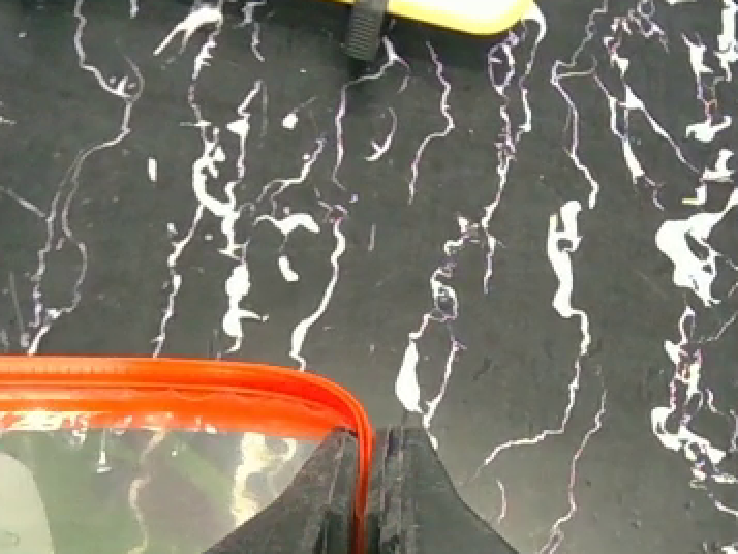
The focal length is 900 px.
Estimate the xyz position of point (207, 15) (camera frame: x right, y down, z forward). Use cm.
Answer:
(-6.9, -11.2, 40.0)

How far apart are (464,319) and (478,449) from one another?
0.170 feet

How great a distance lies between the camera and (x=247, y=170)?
36.9 cm

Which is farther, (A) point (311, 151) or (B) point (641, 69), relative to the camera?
(B) point (641, 69)

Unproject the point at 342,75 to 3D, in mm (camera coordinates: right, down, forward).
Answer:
(-11, -85, 391)

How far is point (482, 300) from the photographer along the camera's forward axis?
1.152 ft

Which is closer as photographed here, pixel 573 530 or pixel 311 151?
pixel 573 530

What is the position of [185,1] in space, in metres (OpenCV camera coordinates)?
(-0.079, -0.119, 0.402)

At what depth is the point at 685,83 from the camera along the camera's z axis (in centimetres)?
40.2

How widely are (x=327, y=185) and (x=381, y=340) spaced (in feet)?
0.229

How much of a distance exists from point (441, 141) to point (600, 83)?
80 millimetres

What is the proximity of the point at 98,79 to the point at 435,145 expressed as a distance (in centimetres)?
14.2

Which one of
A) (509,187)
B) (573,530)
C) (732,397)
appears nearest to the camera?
(573,530)

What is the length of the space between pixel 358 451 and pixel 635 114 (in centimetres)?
29.7

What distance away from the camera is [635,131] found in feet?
1.277

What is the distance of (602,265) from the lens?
361 mm

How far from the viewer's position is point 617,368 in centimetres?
34.2

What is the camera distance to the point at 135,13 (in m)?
0.397

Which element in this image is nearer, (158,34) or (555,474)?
(555,474)

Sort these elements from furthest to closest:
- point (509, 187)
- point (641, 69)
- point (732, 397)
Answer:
1. point (641, 69)
2. point (509, 187)
3. point (732, 397)

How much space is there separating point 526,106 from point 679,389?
13.8 cm

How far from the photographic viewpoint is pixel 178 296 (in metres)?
0.344

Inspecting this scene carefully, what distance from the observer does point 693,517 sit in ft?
1.047
